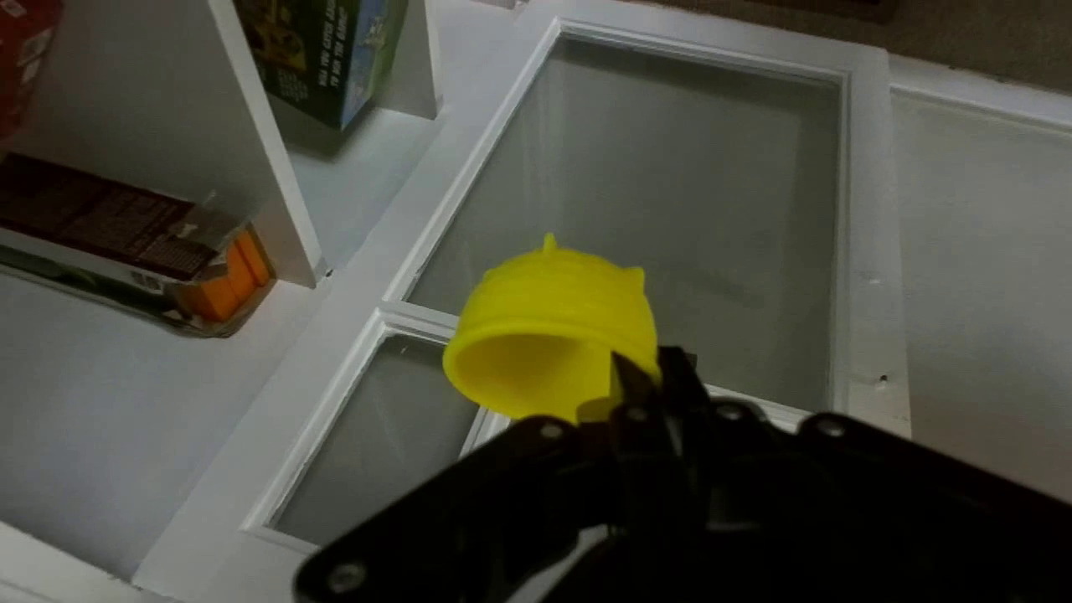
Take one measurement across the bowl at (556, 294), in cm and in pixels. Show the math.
Physical size: about 5.2 cm
Opposite edges: (466, 301), (660, 376)
Size in pixels = sqrt((660 - 466)^2 + (376 - 301)^2) = 208 px
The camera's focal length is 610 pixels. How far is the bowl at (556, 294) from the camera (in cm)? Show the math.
Distance from the camera = focal length * physical size / size in pixels = 610 * 5.2 / 208 = 15.2 cm
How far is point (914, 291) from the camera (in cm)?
67.9
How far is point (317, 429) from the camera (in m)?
0.49
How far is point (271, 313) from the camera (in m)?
0.57
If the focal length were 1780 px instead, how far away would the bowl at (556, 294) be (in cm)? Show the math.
Distance from the camera = focal length * physical size / size in pixels = 1780 * 5.2 / 208 = 44.5 cm
